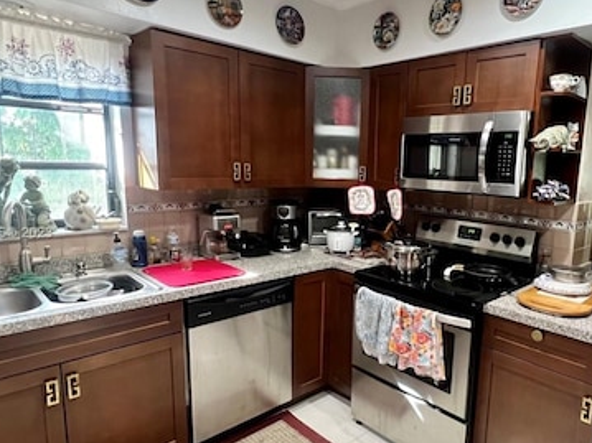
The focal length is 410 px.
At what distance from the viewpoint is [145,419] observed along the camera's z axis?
2025 mm

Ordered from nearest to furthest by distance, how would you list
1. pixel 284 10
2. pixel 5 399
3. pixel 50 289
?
1. pixel 5 399
2. pixel 50 289
3. pixel 284 10

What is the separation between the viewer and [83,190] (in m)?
2.49

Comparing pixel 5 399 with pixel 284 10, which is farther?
pixel 284 10

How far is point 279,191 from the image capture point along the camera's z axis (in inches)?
120

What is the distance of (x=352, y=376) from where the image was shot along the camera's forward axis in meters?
2.38

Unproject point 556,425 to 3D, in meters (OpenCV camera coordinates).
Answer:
(1.09, 0.85, 1.50)

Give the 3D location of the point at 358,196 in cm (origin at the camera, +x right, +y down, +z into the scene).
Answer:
(44, -16, 268)

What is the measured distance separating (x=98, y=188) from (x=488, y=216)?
2.28 m

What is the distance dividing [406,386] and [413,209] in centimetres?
119

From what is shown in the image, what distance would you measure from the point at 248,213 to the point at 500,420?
1983mm

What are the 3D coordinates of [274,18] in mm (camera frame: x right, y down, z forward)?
(-92, -1196, 2518)

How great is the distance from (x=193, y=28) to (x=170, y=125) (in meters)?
0.51

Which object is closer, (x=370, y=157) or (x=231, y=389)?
(x=231, y=389)

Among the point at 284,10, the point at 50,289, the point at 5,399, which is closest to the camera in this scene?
the point at 5,399

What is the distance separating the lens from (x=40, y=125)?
7.84 ft

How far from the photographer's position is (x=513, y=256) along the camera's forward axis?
2115mm

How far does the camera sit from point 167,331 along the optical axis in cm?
202

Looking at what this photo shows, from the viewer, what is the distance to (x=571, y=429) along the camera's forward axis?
1.45m

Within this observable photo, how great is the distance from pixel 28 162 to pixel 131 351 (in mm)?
1153

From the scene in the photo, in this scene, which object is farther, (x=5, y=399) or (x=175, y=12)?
(x=175, y=12)

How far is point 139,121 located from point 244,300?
44.3 inches

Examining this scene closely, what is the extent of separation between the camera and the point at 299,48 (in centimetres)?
264
